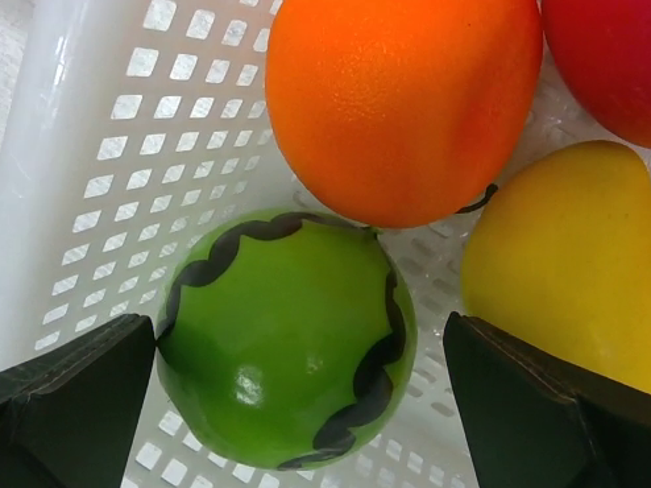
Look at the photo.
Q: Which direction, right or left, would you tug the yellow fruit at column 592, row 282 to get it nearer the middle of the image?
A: left
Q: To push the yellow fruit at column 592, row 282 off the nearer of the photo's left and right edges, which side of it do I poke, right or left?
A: left
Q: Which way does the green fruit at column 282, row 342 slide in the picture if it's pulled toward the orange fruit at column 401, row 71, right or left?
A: right
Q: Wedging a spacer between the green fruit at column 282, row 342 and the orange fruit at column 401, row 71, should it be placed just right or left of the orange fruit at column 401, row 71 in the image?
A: left
